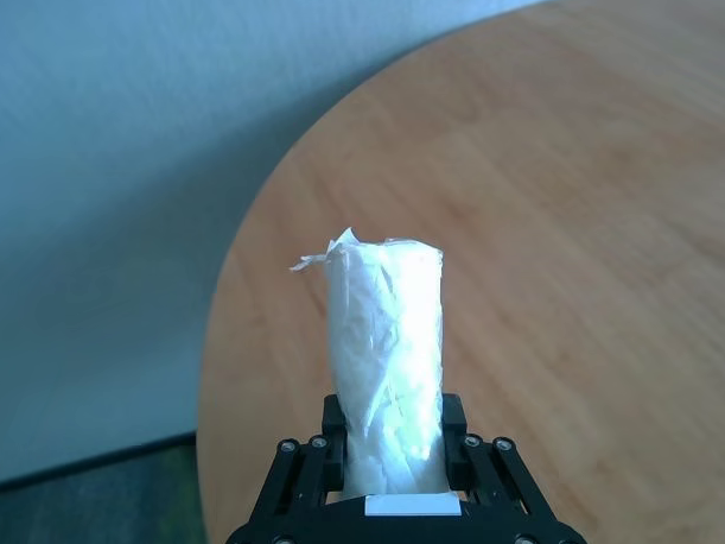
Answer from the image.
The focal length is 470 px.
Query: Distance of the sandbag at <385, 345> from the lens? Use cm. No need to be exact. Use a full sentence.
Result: The sandbag at <385, 345> has a depth from the camera of 16 cm.
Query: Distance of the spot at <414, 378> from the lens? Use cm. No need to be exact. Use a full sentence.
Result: The spot at <414, 378> has a depth from the camera of 16 cm.
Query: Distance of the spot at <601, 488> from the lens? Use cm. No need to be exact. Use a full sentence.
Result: The spot at <601, 488> has a depth from the camera of 19 cm.
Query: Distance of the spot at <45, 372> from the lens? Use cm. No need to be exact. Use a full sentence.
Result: The spot at <45, 372> has a depth from the camera of 70 cm.
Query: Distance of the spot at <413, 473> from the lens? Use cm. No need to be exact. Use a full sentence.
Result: The spot at <413, 473> has a depth from the camera of 14 cm.
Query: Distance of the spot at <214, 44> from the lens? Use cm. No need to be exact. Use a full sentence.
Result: The spot at <214, 44> has a depth from the camera of 39 cm.
